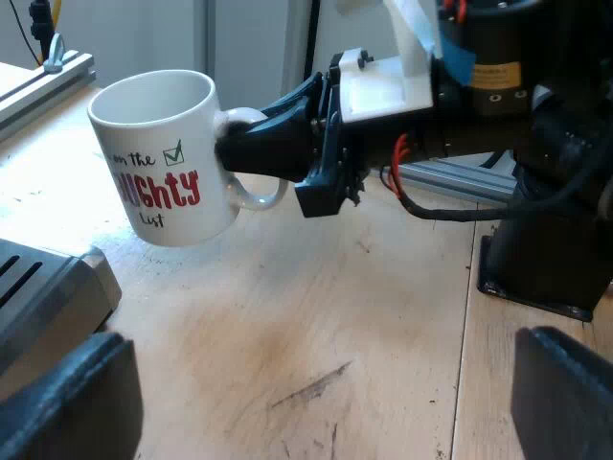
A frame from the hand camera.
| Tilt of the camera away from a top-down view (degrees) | 52 |
